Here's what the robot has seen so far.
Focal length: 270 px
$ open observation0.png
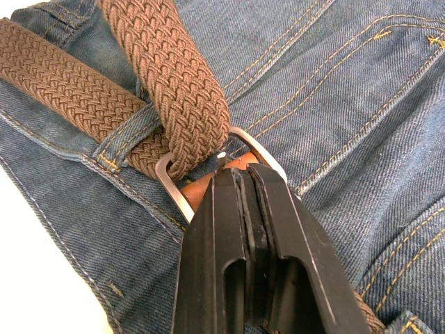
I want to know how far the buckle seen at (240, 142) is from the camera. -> Approx. 12 cm.
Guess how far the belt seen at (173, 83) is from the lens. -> Approx. 10 cm.
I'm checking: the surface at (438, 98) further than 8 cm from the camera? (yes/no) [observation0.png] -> Yes.
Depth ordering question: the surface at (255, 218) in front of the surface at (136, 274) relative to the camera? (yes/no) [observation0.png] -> Yes.
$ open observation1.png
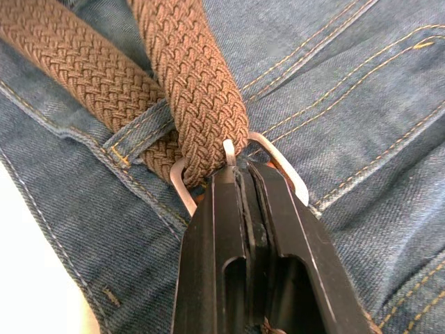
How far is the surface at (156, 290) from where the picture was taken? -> Approx. 9 cm.
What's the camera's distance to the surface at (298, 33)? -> Approx. 15 cm.
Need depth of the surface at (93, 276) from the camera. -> Approx. 9 cm.
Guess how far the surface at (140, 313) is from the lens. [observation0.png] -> Approx. 9 cm.
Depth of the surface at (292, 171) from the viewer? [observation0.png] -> Approx. 11 cm.
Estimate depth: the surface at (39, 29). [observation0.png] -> Approx. 16 cm.
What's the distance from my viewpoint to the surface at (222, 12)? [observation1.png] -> Approx. 16 cm.
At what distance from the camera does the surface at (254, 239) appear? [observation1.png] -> Approx. 6 cm.
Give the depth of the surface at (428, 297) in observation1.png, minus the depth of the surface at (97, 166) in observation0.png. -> -3 cm.
